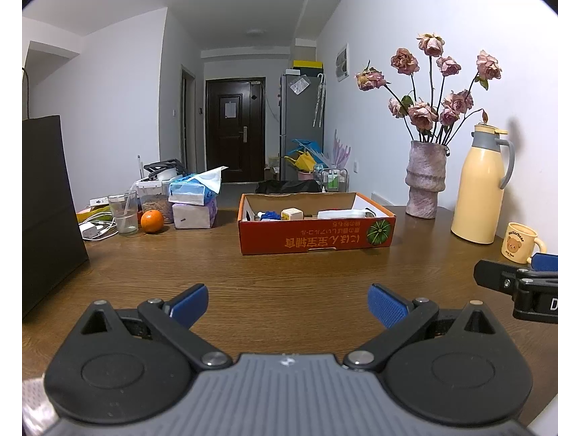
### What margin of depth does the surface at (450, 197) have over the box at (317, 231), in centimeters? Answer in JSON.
{"result_cm": 42.0}

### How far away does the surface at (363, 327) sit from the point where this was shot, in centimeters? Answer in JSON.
{"result_cm": 29.7}

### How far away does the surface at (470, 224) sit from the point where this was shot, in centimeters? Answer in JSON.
{"result_cm": 53.4}

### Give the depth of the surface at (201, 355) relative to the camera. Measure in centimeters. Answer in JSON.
{"result_cm": 6.0}

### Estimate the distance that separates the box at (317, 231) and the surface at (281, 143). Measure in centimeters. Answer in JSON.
{"result_cm": 284.0}

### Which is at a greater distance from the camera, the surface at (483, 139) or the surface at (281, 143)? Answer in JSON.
{"result": "surface at (281, 143)"}

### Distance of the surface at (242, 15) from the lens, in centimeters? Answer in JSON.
{"result_cm": 251.4}

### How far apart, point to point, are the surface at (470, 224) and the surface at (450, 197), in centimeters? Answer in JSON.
{"result_cm": 44.1}

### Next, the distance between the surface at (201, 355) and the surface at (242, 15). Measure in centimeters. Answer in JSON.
{"result_cm": 384.0}

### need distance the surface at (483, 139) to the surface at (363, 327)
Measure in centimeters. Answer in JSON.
{"result_cm": 56.6}

